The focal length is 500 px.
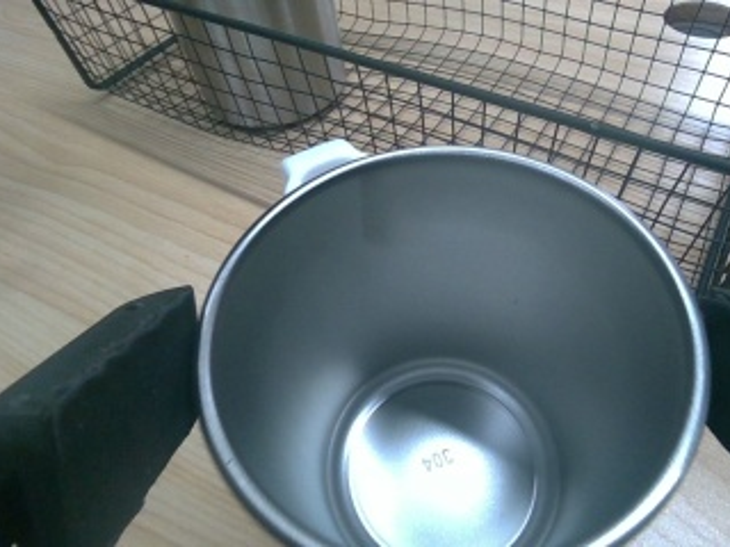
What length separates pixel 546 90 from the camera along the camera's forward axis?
0.287m

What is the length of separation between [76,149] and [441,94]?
0.218 metres

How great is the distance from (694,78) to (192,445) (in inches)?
12.75

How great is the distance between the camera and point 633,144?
0.137m

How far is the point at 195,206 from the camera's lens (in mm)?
260

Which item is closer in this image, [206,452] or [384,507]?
[384,507]

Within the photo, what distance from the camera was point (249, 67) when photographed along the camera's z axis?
258 mm

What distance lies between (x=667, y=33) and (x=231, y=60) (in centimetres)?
27.5

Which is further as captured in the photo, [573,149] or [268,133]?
[268,133]

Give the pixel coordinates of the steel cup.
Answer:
(455, 352)

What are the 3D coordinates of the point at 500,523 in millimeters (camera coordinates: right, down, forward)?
(29, 53, 103)

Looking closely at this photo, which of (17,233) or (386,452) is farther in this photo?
(17,233)

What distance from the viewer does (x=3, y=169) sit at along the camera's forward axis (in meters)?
0.300

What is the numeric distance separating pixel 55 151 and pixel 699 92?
0.376 m

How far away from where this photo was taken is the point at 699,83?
25.7cm

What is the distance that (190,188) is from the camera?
0.270 metres

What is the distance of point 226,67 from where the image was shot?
25.9cm

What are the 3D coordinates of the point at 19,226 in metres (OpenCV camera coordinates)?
(-0.178, -0.024, 0.268)
